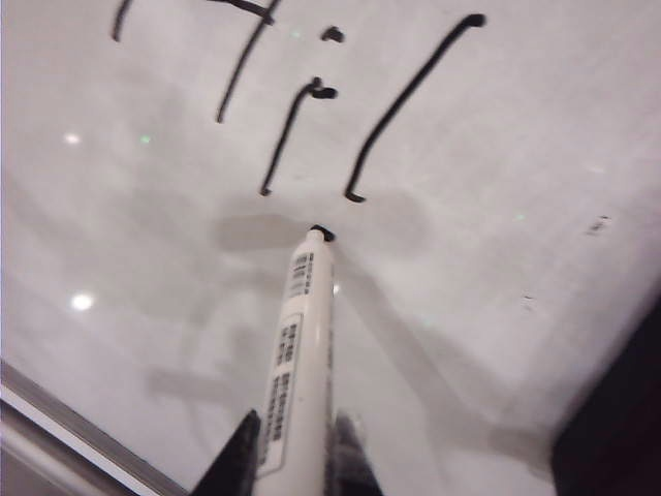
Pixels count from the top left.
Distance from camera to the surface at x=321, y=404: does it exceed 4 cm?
yes
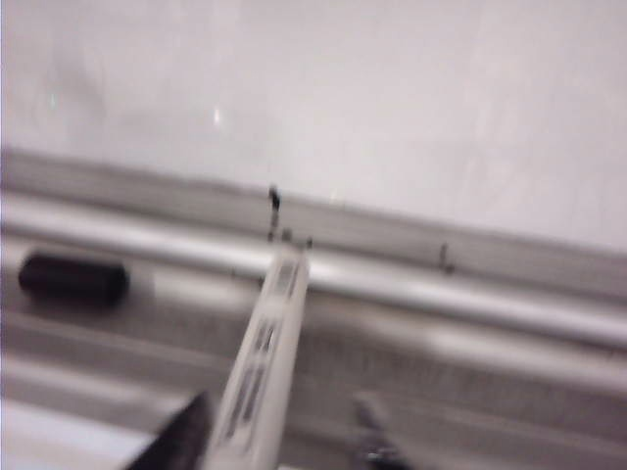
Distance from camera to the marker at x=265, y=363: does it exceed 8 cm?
yes
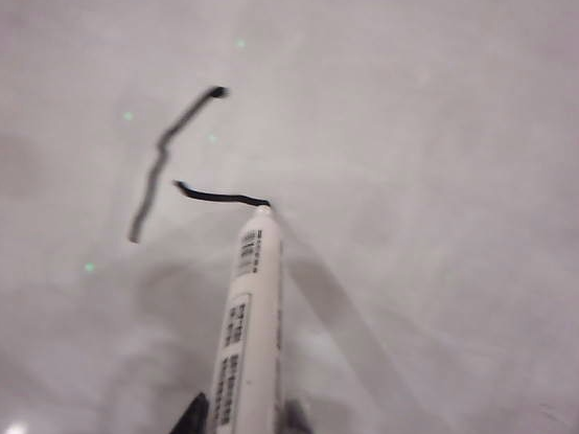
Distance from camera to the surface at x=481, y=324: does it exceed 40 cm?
no
